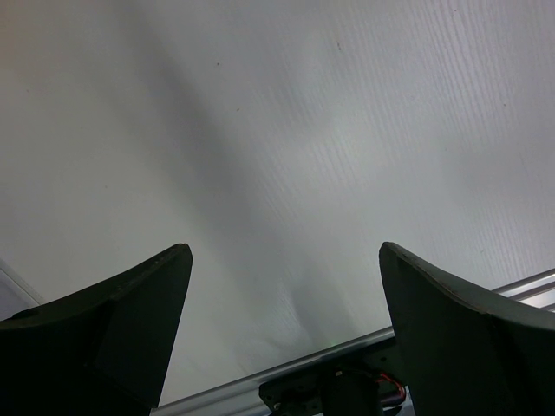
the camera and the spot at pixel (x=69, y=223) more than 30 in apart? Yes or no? no
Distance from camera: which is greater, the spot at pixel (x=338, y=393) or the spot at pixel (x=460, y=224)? the spot at pixel (x=338, y=393)
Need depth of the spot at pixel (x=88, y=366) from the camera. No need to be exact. 3 in
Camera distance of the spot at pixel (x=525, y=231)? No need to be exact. 12 in
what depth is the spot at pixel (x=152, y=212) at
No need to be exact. 11 in
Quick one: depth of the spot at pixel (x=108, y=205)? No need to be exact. 11 in
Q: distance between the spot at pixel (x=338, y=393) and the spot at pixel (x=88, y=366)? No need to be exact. 13 in
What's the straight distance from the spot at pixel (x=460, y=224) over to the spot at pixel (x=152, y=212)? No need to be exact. 11 in
